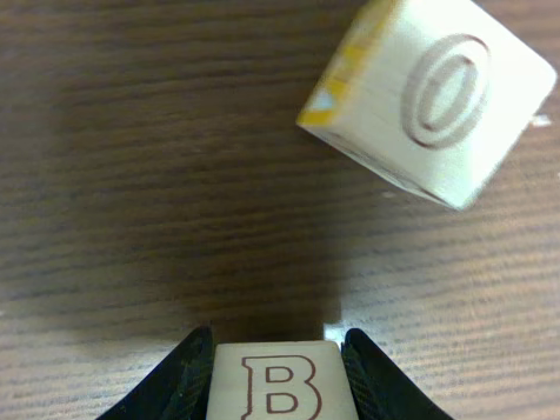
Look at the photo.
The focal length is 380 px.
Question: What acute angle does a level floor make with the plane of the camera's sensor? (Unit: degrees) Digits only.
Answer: 15

